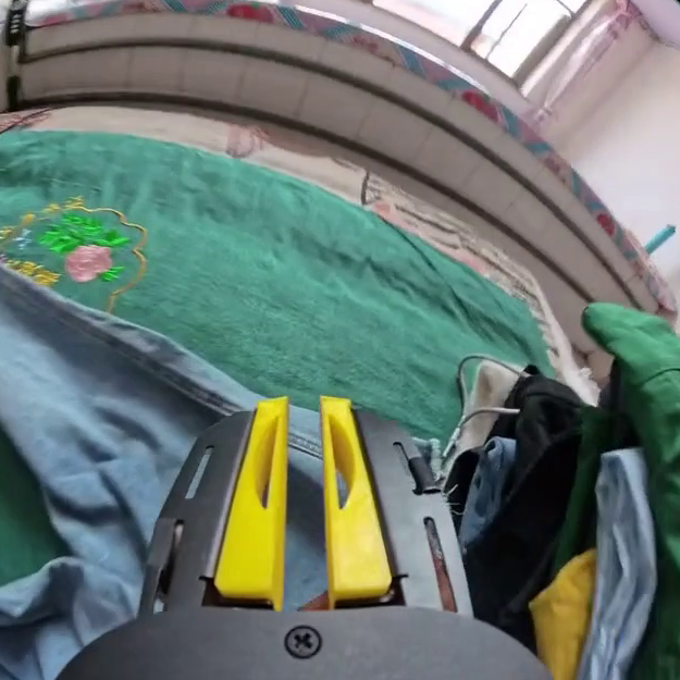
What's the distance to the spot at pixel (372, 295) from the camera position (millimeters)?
Around 580 millimeters
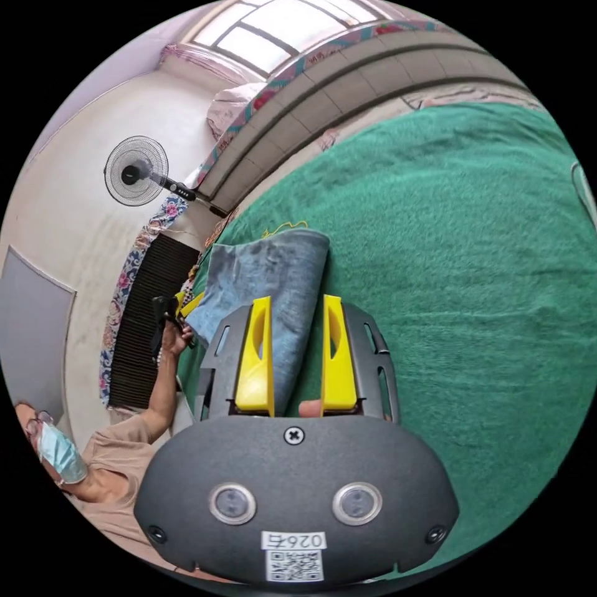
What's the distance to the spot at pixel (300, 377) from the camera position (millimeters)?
Around 269 millimeters
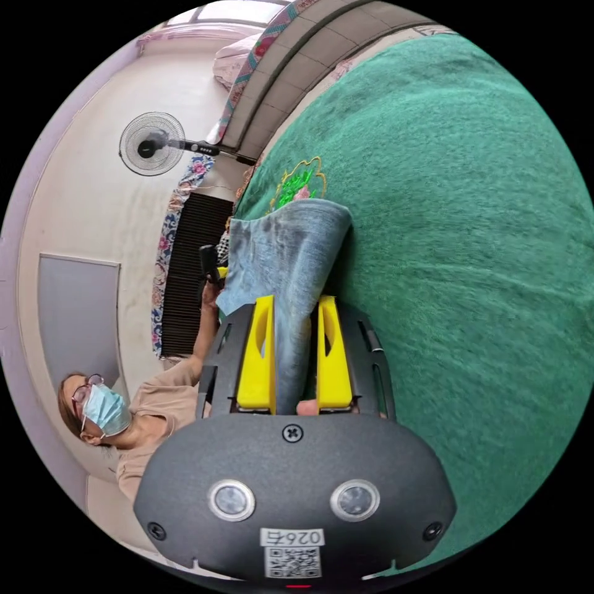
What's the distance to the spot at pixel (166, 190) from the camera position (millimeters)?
Around 1400 millimeters
